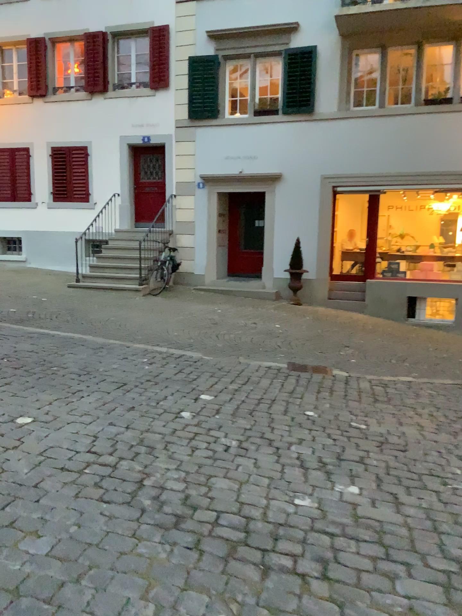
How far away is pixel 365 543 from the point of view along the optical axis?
7.79 ft

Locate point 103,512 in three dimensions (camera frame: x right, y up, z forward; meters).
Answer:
(-0.60, -1.00, 2.42)

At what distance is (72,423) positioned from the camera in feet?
11.6

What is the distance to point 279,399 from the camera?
4656 mm

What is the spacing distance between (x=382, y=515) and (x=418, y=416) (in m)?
2.07

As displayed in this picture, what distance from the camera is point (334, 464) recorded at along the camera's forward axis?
10.8ft

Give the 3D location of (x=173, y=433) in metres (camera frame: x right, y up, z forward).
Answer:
(-0.40, -0.92, 3.56)

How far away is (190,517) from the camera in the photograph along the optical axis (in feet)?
8.07

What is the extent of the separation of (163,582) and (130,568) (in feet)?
0.53

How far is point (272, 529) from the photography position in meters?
2.43

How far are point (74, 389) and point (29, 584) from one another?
2507 millimetres

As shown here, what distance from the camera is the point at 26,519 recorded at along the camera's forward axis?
2.31 m

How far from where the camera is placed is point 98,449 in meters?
3.14

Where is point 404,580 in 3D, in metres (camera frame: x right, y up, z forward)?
(0.73, -1.16, 2.13)

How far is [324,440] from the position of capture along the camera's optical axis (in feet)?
12.2
